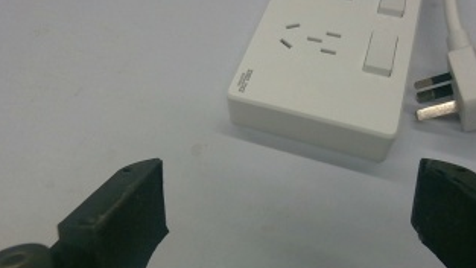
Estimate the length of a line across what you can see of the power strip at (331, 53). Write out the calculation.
Real size ≈ 8.2 cm
Edges: (252, 39), (406, 68)
Apparent size = sqrt((406 - 252)^2 + (68 - 39)^2) = 157 px
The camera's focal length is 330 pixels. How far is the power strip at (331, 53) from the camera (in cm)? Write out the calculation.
Depth = focal length * real size / apparent size = 330 * 8.2 / 157 = 17.2 cm
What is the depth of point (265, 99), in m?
0.164
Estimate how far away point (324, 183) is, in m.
0.167
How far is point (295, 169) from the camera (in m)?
0.172
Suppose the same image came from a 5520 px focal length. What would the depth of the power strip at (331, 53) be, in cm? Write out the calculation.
Depth = focal length * real size / apparent size = 5520 * 8.2 / 157 = 288.3 cm
